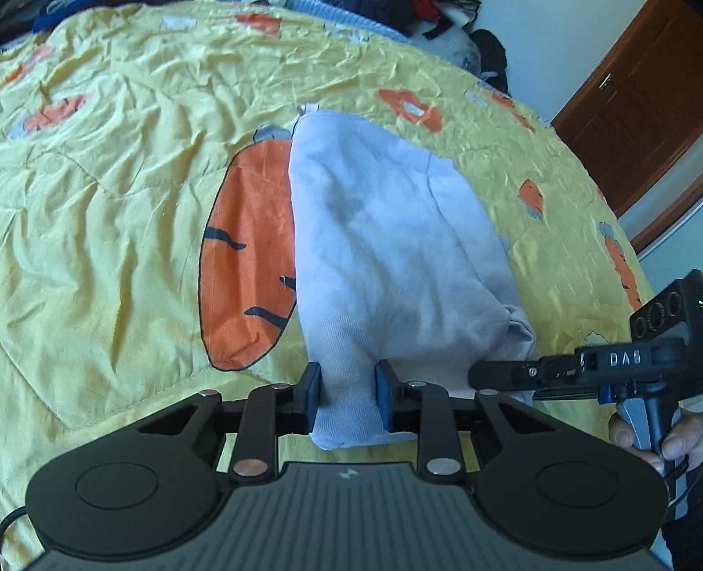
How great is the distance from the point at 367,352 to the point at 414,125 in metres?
0.32

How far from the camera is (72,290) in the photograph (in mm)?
133

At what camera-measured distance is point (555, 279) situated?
307 mm

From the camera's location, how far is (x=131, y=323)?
0.14 metres

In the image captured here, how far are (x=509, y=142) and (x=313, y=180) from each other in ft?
1.43

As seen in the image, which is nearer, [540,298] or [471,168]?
[540,298]

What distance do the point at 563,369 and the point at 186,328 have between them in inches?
7.82

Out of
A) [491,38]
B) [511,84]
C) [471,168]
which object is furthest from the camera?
[511,84]

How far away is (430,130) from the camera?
0.36 meters

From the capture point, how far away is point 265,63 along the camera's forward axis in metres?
0.32

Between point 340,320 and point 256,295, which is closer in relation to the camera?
point 340,320

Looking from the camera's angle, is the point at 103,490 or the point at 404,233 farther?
the point at 404,233

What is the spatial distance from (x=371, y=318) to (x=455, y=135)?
34.4 centimetres

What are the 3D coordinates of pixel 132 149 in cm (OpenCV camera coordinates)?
(-16.3, -11.0, 19.2)

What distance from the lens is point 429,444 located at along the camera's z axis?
0.224 feet

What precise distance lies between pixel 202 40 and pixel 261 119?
22.0 cm

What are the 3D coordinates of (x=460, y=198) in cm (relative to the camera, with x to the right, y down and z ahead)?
(9.4, -7.9, 25.5)

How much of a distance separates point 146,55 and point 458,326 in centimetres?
42.6

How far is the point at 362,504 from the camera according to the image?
0.05m

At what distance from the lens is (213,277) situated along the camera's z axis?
0.567ft

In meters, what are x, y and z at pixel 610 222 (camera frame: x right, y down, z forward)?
(0.554, -0.153, 0.520)

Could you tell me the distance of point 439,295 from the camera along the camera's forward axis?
0.19 meters

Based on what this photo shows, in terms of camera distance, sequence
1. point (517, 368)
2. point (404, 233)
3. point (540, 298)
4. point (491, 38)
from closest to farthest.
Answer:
point (517, 368) < point (404, 233) < point (540, 298) < point (491, 38)
